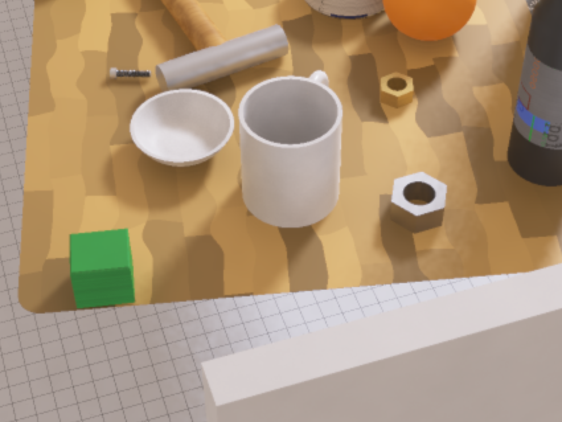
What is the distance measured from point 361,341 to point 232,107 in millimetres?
550

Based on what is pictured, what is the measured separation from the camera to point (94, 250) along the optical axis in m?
0.841

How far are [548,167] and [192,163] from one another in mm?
266

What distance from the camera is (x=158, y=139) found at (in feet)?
3.159

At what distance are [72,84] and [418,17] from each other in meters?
0.292

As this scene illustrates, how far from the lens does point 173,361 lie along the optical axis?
1.865 meters

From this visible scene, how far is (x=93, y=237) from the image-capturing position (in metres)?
0.849

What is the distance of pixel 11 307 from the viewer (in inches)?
76.19

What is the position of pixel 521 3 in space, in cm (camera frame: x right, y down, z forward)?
(21.2, -18.3, 107.9)

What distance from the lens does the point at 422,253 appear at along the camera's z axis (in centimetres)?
88.9

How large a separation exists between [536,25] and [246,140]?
215 millimetres

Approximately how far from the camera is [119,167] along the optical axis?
0.949 meters

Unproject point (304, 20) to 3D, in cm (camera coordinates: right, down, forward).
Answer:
(2.1, -16.6, 106.6)

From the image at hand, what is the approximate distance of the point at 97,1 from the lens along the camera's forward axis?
1086 millimetres

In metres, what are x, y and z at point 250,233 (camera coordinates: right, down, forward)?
(-0.022, 0.017, 0.903)

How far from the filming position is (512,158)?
0.939m
